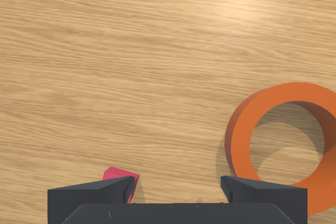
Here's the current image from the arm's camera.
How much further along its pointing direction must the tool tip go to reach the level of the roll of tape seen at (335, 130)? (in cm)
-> 1.9 cm
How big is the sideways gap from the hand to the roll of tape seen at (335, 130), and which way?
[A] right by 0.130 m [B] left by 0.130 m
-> A
